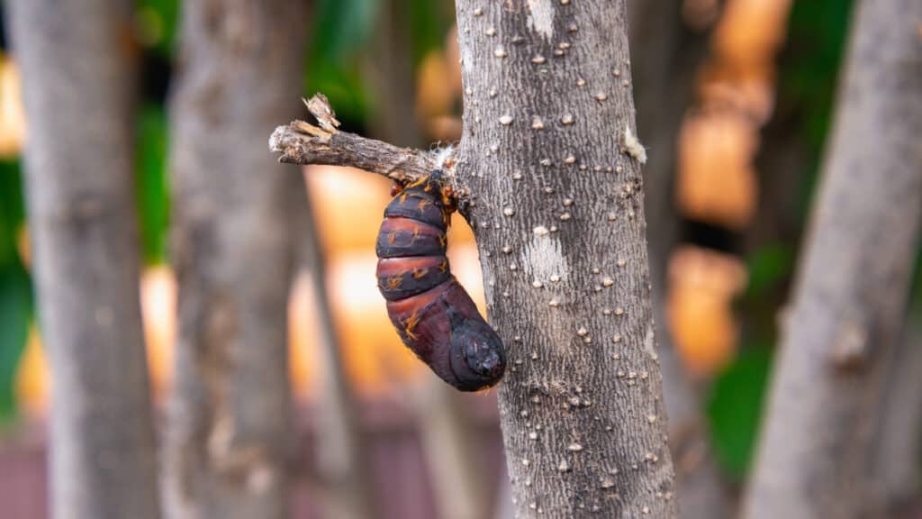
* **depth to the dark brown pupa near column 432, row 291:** 249mm
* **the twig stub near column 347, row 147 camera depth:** 237mm
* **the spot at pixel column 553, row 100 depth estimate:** 233mm
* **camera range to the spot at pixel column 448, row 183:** 243mm
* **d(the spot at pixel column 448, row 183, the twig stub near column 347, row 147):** 19mm
